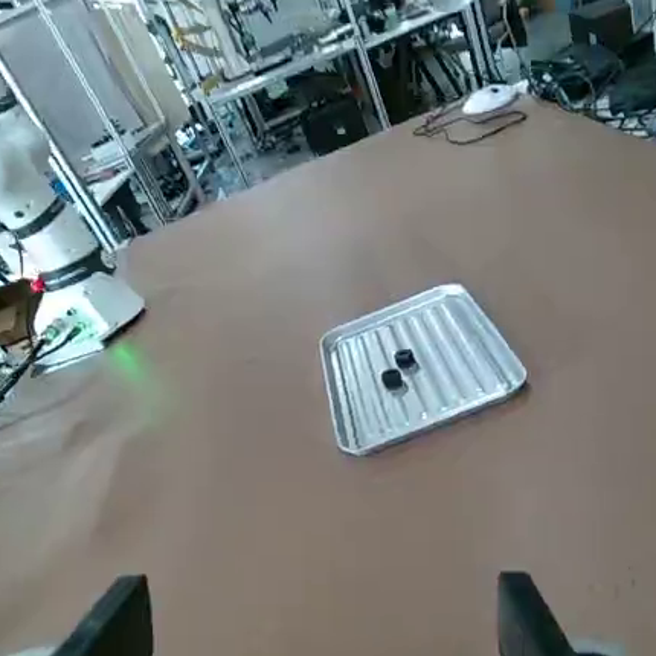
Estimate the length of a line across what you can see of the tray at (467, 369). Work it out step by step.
Physical size ≈ 19.8 cm
Edges: (330, 399), (497, 332)
Apparent size = √((497 − 330)² + (399 − 332)²) = 180 px
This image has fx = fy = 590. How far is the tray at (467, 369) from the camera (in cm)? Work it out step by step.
Distance = focal length × physical size ÷ apparent size = 590 × 19.8 ÷ 180 = 64.9 cm
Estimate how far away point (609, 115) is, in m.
1.121
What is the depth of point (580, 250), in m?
0.746
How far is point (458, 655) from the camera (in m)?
0.387
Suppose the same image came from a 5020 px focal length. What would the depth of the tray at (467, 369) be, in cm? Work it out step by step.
Distance = focal length × physical size ÷ apparent size = 5020 × 19.8 ÷ 180 = 552.2 cm
